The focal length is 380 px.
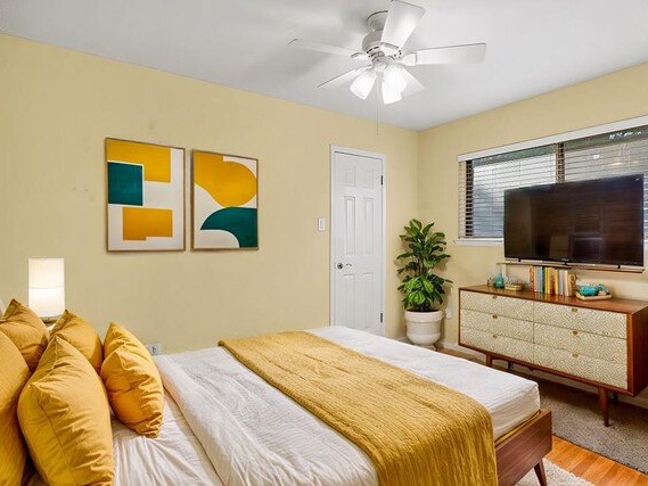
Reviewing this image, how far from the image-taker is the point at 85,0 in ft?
7.09

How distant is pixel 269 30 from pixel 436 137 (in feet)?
8.68

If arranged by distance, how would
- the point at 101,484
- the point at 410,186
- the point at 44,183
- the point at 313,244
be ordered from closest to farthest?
the point at 101,484 → the point at 44,183 → the point at 313,244 → the point at 410,186

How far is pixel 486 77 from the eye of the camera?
304 centimetres

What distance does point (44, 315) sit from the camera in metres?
2.29

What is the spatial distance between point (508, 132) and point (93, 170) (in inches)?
145

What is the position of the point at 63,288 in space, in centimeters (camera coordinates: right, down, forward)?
(-159, 28, 236)

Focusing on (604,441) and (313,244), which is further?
(313,244)

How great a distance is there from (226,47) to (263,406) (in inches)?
92.8

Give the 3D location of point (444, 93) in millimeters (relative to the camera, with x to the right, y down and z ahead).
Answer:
(1113, -1370, 3399)

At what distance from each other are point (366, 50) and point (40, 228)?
2.47 metres

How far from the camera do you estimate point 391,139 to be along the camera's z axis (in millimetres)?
4419

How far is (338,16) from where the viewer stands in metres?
2.24

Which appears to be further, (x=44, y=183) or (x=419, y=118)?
(x=419, y=118)

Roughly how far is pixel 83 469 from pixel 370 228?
3.55 metres

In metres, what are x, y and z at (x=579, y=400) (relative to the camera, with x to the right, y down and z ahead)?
(2.05, 1.26, 2.92)

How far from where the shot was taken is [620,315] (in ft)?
7.99

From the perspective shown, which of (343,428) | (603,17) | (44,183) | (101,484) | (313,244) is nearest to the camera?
(101,484)

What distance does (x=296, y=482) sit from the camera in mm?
1106

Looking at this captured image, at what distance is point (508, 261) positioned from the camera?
368cm

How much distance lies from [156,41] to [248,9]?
31.3 inches

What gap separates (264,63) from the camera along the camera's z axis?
2.88 meters

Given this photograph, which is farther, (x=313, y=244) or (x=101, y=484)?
(x=313, y=244)
